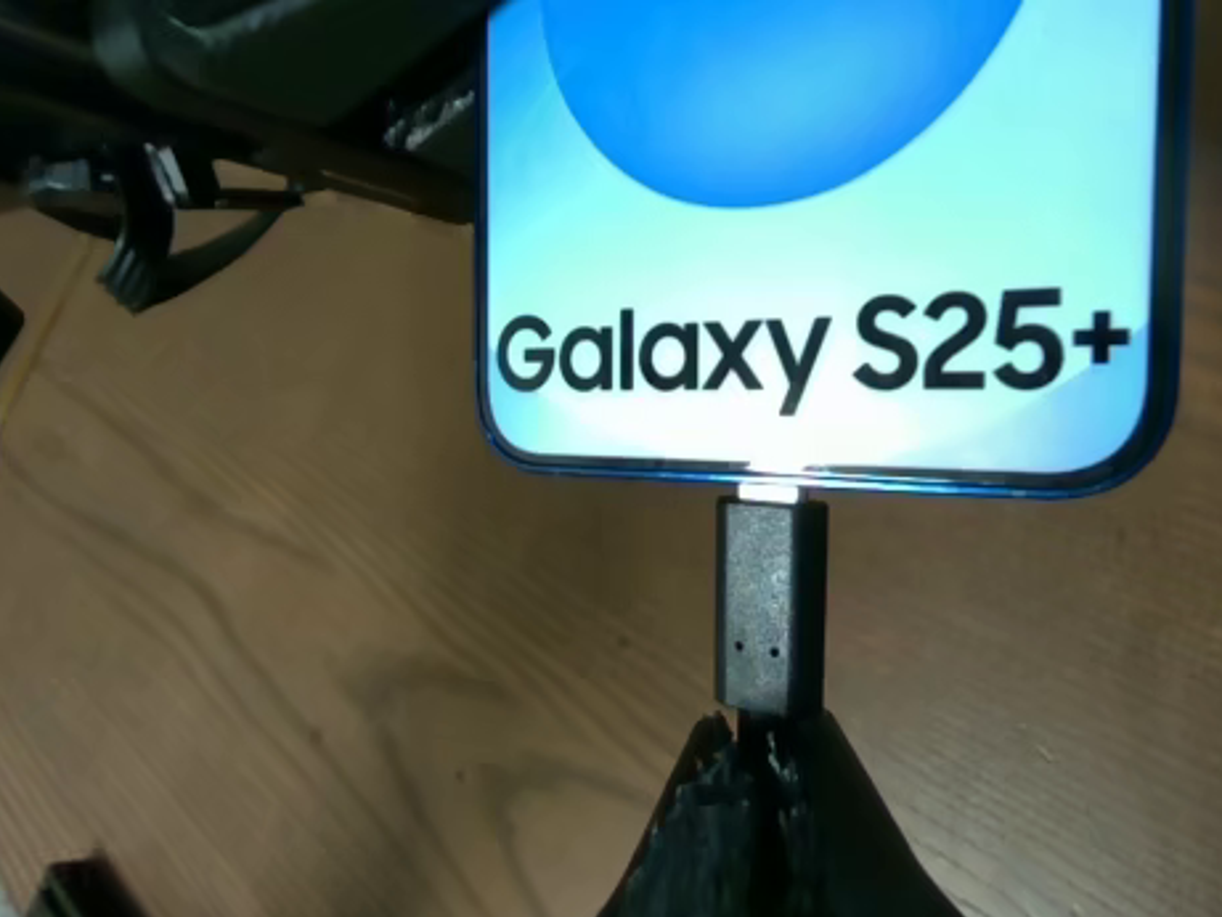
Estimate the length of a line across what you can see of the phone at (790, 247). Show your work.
Real size ≈ 7.3 cm
Endpoints: (478, 247), (1180, 247)
Size in pixels = 1180 - 478 = 702 px
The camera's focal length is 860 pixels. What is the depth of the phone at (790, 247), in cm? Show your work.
Depth = focal length × real size / size in pixels = 860 × 7.3 / 702 = 8.9 cm
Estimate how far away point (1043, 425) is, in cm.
7.6
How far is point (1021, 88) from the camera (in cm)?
7.5
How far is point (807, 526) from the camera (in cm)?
8.8
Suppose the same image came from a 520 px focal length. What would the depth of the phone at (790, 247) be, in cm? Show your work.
Depth = focal length × real size / size in pixels = 520 × 7.3 / 702 = 5.4 cm
